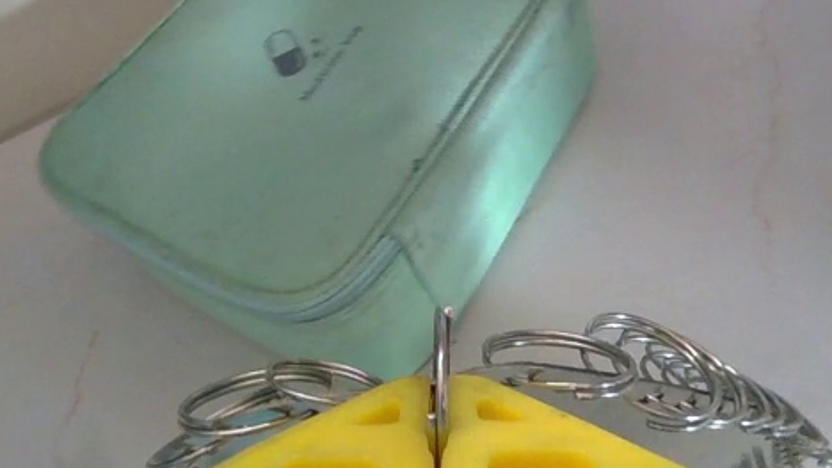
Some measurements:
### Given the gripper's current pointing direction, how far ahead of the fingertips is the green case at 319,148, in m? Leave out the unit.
0.218

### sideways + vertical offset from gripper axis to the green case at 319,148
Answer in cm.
left 5.3, then down 6.3

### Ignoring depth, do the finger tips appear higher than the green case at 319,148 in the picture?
no

